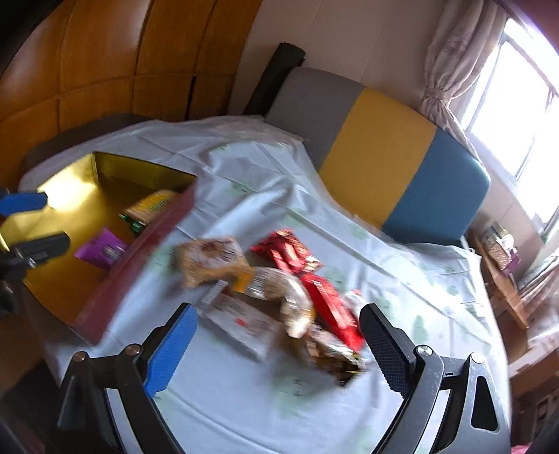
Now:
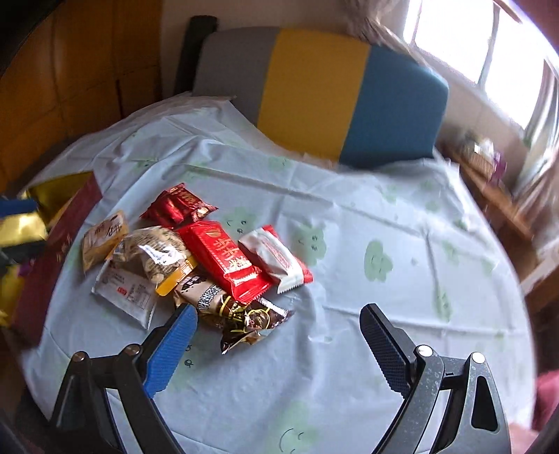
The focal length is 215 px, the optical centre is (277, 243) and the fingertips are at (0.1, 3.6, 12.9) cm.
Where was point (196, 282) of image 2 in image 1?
[322, 331]
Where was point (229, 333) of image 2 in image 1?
[345, 373]
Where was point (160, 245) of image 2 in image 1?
[296, 292]
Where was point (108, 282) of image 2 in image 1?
[223, 309]
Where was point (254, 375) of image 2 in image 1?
[343, 405]
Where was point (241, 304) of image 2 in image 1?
[354, 353]
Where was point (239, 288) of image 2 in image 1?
[352, 341]
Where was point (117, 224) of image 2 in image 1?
[233, 251]
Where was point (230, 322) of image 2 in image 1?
[346, 365]
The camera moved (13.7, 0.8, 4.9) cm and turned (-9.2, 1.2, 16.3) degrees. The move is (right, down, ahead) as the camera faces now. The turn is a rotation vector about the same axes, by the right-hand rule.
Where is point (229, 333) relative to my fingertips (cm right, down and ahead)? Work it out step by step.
In image 1: (345, 373)
Lens distortion: too large to triangulate
Depth by eye ≈ 15.7 cm
Right of the camera ≈ -3.8 cm
Down from the camera ≈ 7.1 cm
From the fingertips = (right, down, depth) − fingertips = (-3.8, 7.1, 15.7) − (0.1, 3.6, 12.9) = (-3.9, 3.5, 2.8) cm
Would closing now pinch that exact spot? no
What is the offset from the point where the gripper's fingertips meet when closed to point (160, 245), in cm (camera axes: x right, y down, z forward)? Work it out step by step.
In image 1: (296, 292)
Lens distortion: too large to triangulate
Depth by eye ≈ 18.4 cm
Right of the camera ≈ -11.2 cm
Down from the camera ≈ 0.1 cm
From the fingertips = (right, down, depth) − fingertips = (-11.2, 0.1, 18.4) − (0.1, 3.6, 12.9) = (-11.3, -3.5, 5.5) cm
Would closing now pinch that exact spot? no
